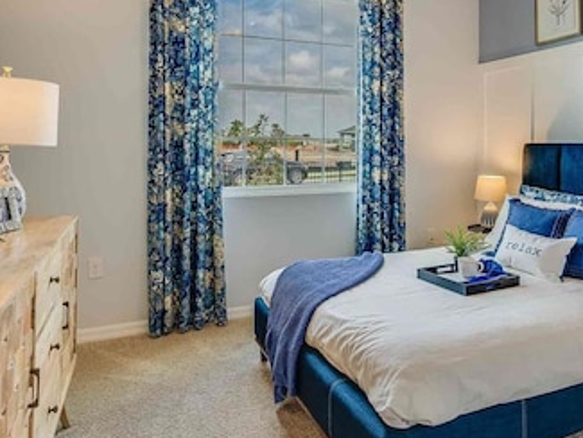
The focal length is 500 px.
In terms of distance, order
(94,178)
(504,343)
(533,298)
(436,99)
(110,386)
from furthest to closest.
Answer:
(436,99) > (94,178) > (110,386) > (533,298) > (504,343)

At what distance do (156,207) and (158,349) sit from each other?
0.90 metres

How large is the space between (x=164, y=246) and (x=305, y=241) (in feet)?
3.51

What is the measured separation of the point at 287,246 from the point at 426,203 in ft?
4.16

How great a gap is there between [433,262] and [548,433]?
120 cm

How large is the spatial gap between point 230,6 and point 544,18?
2.36m

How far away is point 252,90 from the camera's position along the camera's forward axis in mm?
3789

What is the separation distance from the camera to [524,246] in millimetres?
2621

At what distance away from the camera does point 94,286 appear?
140 inches

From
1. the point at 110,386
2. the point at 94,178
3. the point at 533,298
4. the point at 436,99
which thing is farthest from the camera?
the point at 436,99

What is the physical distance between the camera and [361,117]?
13.0 feet

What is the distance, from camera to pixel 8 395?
1390 millimetres

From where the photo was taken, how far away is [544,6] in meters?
3.54

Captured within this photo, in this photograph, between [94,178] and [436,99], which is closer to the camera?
[94,178]

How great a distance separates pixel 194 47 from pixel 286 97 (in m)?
0.77

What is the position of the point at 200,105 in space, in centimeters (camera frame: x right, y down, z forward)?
(-60, -78, 348)

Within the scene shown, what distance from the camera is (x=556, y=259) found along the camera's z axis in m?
2.45

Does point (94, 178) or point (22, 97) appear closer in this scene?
point (22, 97)

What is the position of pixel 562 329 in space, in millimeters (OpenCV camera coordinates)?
(1064, 433, 1883)

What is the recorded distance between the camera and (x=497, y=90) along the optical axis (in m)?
4.03

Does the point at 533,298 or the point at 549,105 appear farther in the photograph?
the point at 549,105

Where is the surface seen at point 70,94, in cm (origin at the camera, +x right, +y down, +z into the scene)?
(-138, -80, 338)

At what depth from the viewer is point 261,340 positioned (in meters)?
2.93
